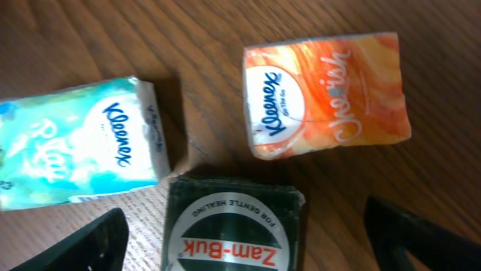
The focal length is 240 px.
| gripper centering move for the orange packet at (325, 102) | Right: 4 cm, then up: 4 cm |
| jaw alignment to the teal packet at (84, 151) | Left: 7 cm, then up: 2 cm |
| gripper advance needed to reach the teal packet at (84, 151) | 2 cm |
| the orange packet at (325, 102) along-axis distance ahead of gripper | 3 cm |
